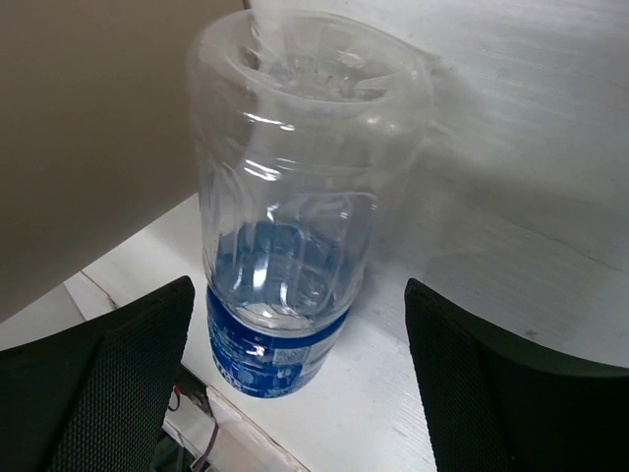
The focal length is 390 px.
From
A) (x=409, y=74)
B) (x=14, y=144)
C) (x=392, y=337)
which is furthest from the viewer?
(x=392, y=337)

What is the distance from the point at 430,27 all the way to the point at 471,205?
0.056m

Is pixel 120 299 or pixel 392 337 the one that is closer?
pixel 392 337

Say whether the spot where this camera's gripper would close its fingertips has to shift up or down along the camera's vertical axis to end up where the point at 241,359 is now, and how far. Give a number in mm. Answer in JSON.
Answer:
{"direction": "down", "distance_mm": 32}

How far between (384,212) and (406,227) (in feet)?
0.034

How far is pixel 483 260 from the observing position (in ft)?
0.451

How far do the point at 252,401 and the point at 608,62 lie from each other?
40.5 cm

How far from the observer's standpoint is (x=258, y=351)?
5.99 inches

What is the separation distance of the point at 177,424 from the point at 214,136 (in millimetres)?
704

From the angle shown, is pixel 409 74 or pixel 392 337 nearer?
pixel 409 74

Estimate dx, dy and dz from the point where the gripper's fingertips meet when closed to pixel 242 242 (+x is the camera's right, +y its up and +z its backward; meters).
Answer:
(-0.022, 0.016, -0.002)

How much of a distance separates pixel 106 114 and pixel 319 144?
0.227 ft

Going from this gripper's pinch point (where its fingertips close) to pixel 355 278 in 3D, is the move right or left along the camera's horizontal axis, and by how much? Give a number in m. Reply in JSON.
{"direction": "right", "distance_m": 0.024}

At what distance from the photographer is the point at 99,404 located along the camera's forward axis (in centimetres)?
8.4

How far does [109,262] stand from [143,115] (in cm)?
38.1

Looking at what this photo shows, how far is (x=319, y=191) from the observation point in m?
0.149

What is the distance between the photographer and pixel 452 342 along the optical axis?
9.5 centimetres

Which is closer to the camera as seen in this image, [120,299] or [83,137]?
[83,137]

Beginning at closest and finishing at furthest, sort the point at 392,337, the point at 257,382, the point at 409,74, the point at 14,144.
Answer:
the point at 14,144
the point at 409,74
the point at 257,382
the point at 392,337

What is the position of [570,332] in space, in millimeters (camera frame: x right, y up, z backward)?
(88, -31, -131)

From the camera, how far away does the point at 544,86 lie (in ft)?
0.320

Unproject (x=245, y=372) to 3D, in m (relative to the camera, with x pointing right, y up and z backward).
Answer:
(-0.030, -0.056, -0.165)

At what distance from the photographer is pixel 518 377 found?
0.064 meters

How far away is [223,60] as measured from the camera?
13.3 cm

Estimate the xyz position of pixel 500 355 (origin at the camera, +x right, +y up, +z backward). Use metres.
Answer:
(0.036, -0.022, -0.075)

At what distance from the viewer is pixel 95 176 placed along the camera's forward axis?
115 mm

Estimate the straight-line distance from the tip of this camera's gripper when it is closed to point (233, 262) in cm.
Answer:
2.7
